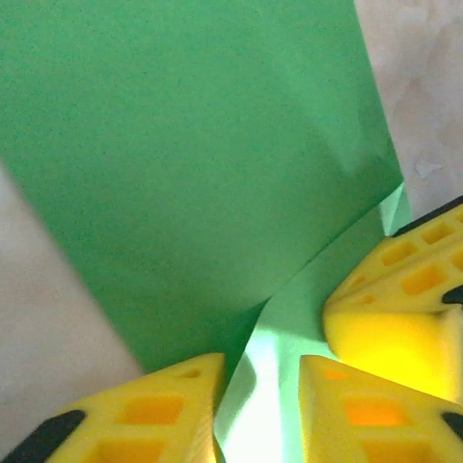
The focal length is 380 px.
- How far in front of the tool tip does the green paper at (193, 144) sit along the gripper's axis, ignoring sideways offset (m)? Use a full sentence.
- For the fingertips to be even with the green paper at (193, 144), the arm must advance 0.016 metres.
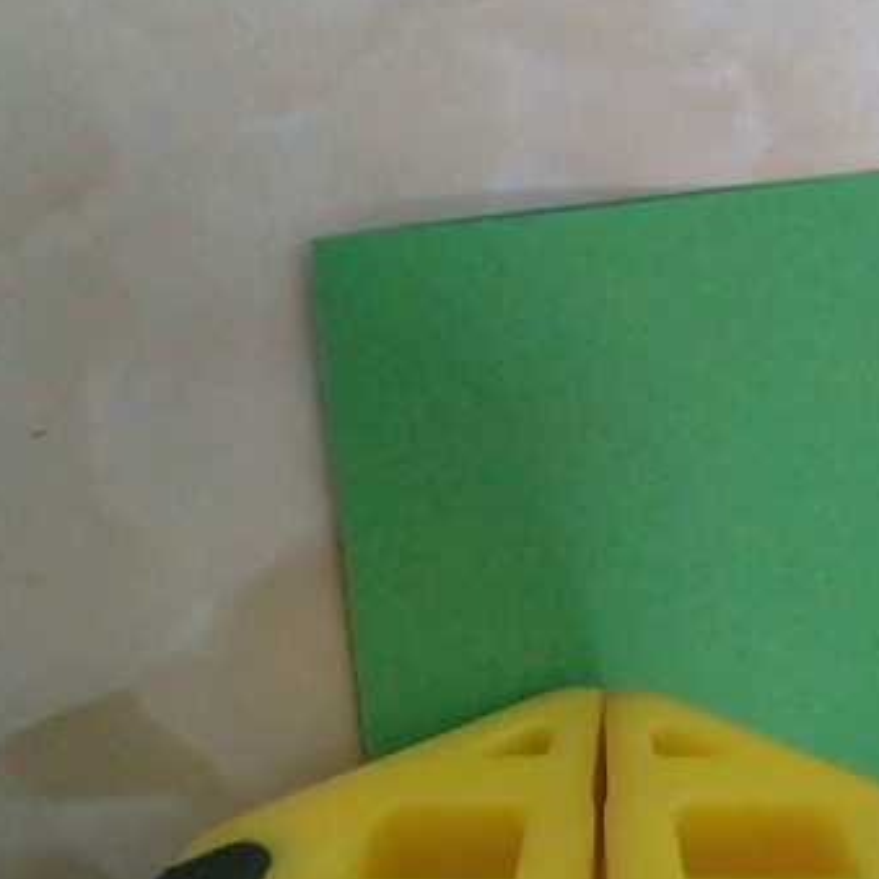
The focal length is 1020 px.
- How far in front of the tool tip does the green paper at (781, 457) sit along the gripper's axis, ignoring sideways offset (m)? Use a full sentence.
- For the fingertips to be even with the green paper at (781, 457), the arm must advance 0.017 metres.
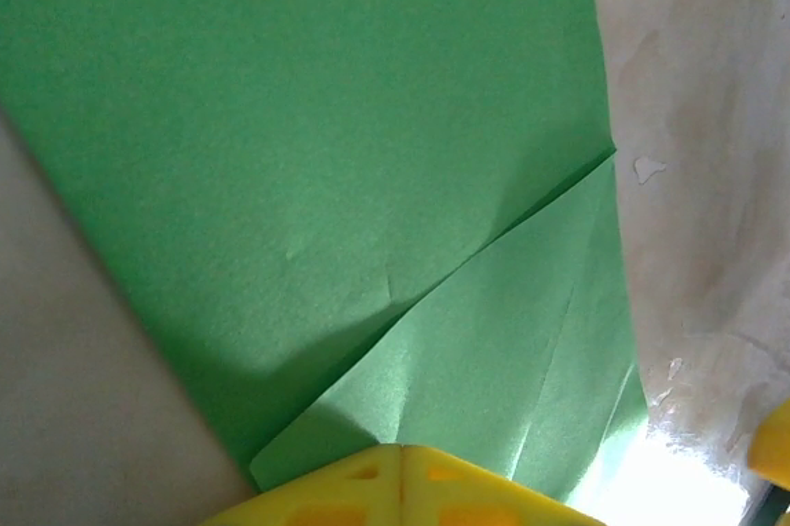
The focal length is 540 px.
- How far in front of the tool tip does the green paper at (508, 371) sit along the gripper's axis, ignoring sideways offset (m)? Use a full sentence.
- For the fingertips to be even with the green paper at (508, 371), the arm must advance 0.022 metres.
